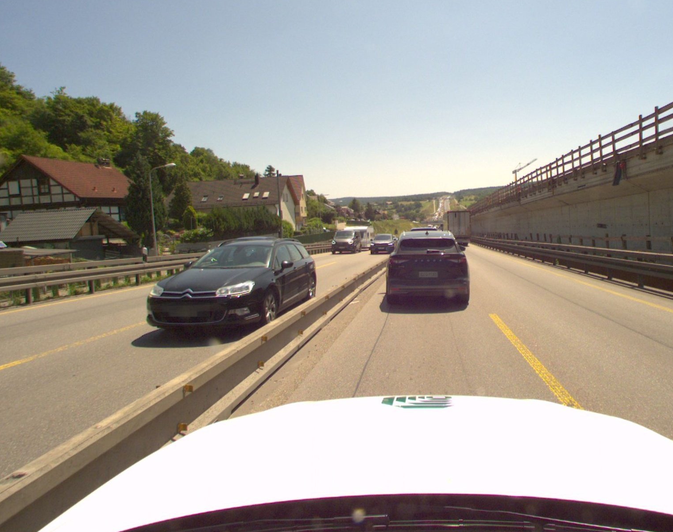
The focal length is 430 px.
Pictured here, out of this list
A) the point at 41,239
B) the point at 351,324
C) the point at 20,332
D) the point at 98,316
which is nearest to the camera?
the point at 351,324

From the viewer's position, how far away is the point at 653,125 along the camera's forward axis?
13.7 metres

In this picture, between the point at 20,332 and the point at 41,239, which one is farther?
the point at 41,239

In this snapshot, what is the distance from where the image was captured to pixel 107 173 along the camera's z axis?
51.3 metres

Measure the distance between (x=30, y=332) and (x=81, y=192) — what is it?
40609 millimetres

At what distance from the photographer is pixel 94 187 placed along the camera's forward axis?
4622 cm

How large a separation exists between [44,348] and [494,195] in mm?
49779

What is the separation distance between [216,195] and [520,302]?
65973 millimetres

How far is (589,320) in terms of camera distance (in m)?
6.71

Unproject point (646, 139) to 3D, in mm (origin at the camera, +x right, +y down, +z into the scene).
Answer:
(11806, -4717, 14227)

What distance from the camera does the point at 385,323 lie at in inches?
291

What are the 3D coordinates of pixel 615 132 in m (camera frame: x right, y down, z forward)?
(12.19, -5.71, 16.49)

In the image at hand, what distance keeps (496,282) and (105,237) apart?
37731 mm

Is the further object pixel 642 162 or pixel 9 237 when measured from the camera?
pixel 9 237

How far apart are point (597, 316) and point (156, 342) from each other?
7268mm

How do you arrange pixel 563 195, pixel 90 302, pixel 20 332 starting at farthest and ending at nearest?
pixel 563 195
pixel 90 302
pixel 20 332

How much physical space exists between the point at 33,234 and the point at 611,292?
127 feet

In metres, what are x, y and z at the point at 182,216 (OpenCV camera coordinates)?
(-17.39, -5.98, 54.34)

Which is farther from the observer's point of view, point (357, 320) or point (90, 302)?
point (90, 302)

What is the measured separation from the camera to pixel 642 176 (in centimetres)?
1505

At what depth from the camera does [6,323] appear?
9397mm

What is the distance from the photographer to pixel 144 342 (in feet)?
23.1

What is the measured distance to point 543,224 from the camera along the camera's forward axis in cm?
3242
